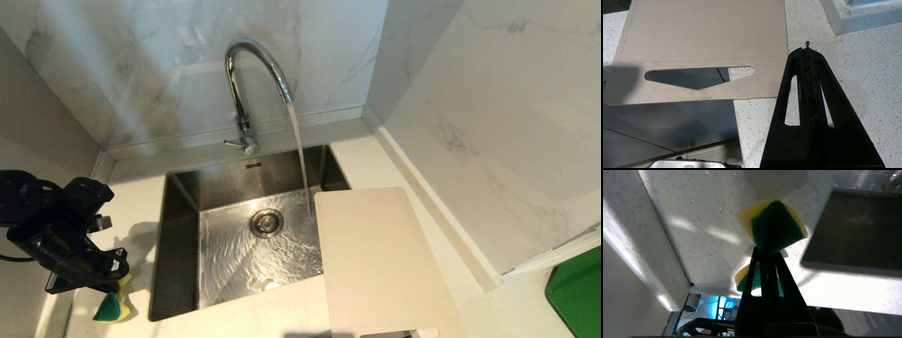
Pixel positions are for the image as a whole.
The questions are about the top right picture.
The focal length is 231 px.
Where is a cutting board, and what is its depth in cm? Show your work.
Pixel: (708, 5)
Edges: (625, 20), (784, 12)
Apparent size = sqrt((784 - 625)^2 + (20 - 12)^2) = 159 px
True size: about 25.6 cm
Distance = focal length * true size / apparent size = 231 * 25.6 / 159 = 37.2 cm
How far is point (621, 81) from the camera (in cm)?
31.9
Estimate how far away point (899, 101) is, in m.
0.31
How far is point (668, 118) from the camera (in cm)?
63.3
